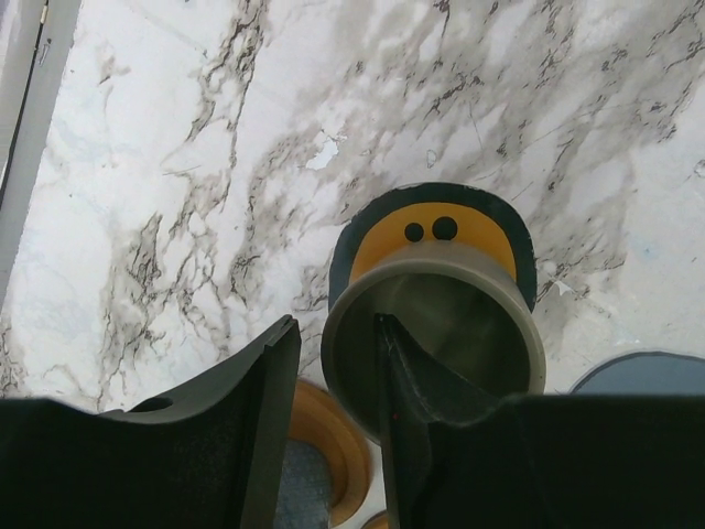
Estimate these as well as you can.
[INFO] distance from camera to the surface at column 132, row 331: 23.2 centimeters
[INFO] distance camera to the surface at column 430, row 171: 16.7 centimeters
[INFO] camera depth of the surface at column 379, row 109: 16.6 centimeters
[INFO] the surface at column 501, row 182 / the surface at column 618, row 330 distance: 7.2 centimeters
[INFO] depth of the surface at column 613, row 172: 15.0 centimeters
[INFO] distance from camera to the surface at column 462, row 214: 16.7 centimeters
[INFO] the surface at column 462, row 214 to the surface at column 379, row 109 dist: 5.1 centimeters
